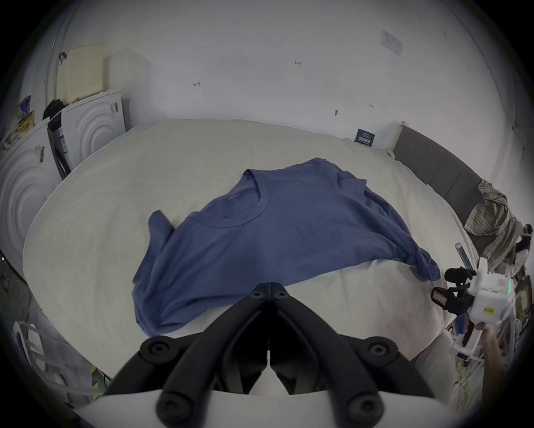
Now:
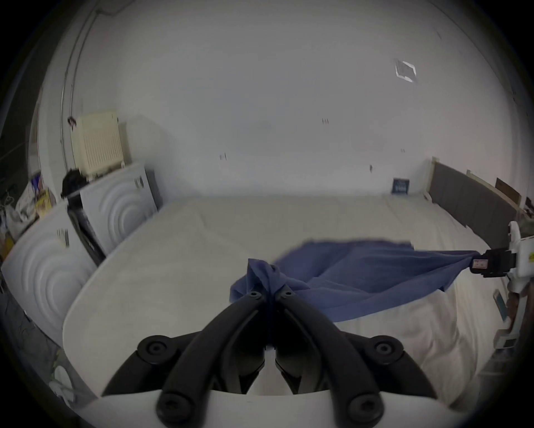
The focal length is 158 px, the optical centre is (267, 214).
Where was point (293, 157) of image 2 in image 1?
[261, 89]
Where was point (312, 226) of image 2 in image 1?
[264, 135]
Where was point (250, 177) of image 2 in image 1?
[219, 103]
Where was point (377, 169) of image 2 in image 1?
[342, 115]
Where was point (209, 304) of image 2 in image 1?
[154, 168]
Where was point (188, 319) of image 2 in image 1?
[132, 179]
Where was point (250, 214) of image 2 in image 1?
[211, 125]
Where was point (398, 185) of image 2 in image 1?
[362, 136]
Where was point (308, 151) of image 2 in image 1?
[276, 86]
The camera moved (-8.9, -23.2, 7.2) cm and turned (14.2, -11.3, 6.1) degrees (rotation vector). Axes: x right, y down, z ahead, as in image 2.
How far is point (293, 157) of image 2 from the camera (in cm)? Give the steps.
Same point in image 1: (261, 89)
Lens distortion: too large to triangulate
Estimated depth: about 91.2 cm
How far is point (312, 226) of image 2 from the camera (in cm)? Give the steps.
Same point in image 1: (264, 135)
Lens distortion: too large to triangulate
Estimated depth: about 62.7 cm
